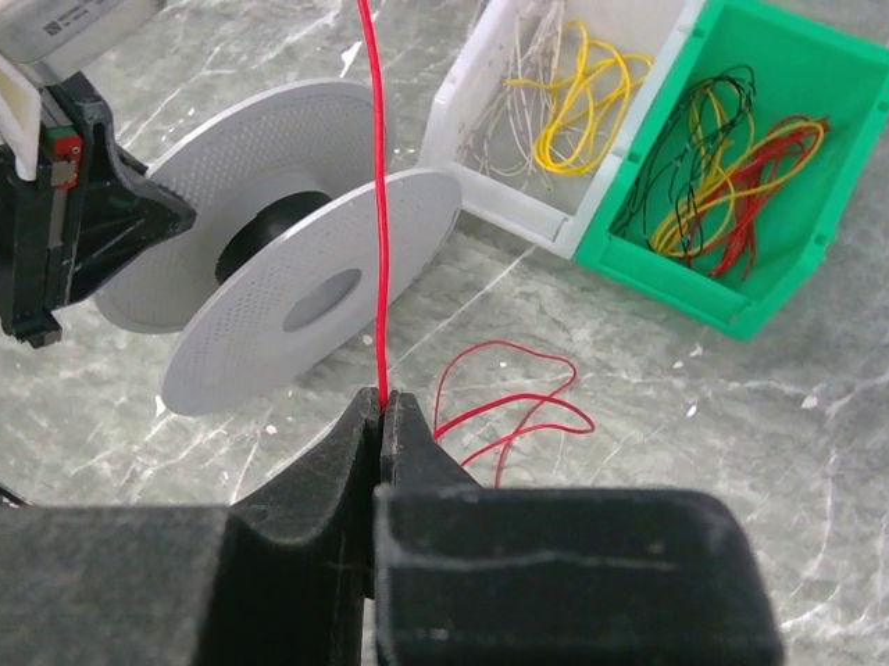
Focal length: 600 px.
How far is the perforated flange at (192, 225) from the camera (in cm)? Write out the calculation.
True size ~ 17.4 cm
Edge pixels: (96, 302), (366, 88)
Size in pixels = sqrt((366 - 96)**2 + (302 - 88)**2) = 345 px
Depth = focal length * true size / size in pixels = 600 * 17.4 / 345 = 30.3 cm
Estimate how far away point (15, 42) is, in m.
0.142
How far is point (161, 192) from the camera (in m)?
0.259
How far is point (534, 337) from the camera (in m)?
0.424
